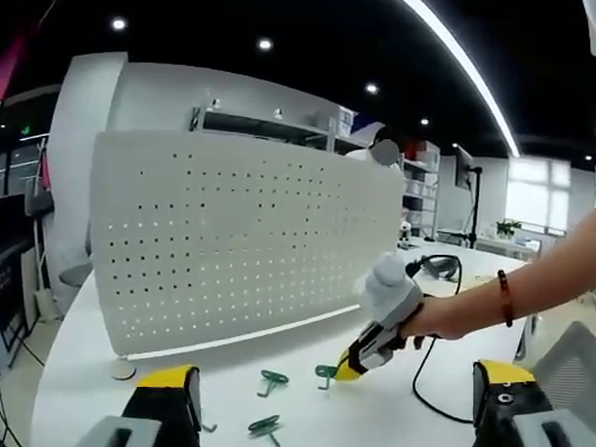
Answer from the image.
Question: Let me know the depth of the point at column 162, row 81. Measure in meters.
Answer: 2.183 m

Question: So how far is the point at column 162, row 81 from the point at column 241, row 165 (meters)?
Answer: 2.773 m

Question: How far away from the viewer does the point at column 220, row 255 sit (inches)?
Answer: 15.9 in

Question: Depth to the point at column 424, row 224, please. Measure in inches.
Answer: 177.2 in

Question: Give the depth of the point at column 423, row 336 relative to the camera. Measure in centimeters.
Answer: 29.2 cm

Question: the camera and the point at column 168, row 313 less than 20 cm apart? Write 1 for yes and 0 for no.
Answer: 0

